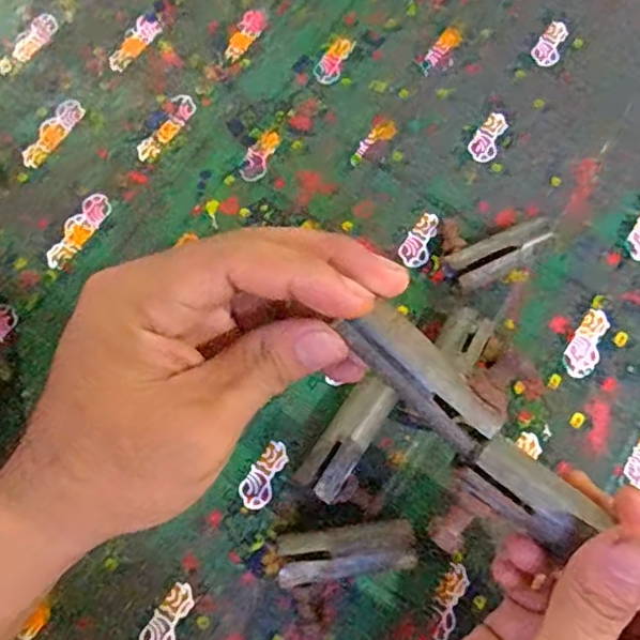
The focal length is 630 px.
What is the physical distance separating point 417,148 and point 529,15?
0.121m

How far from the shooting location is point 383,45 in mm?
384

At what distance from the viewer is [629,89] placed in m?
0.380

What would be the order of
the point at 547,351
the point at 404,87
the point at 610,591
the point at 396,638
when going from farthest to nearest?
the point at 404,87 > the point at 547,351 > the point at 396,638 > the point at 610,591

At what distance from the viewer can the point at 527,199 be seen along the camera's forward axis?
356 mm

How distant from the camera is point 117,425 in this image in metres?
0.200

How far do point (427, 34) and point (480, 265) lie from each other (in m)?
0.163

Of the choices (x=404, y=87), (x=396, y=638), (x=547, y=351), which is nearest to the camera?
(x=396, y=638)

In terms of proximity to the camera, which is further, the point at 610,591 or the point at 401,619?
the point at 401,619

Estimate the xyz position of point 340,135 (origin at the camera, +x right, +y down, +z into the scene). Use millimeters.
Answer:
(12, -107, 366)

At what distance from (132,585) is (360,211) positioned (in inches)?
8.79

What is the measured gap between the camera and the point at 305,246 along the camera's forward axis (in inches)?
8.21

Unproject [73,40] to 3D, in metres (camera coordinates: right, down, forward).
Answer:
(-0.149, -0.169, 0.381)

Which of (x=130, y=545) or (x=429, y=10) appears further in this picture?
(x=429, y=10)

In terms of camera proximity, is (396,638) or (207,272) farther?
(396,638)

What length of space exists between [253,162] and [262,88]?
1.94 inches

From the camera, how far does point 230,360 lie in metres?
0.218

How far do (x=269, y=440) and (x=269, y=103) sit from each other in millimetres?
196

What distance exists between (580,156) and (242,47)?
0.693 ft

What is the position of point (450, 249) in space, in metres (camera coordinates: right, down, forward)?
(0.069, -0.037, 0.333)

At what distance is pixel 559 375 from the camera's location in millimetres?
326

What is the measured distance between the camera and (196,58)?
0.378 metres

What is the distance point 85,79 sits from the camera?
0.374 metres
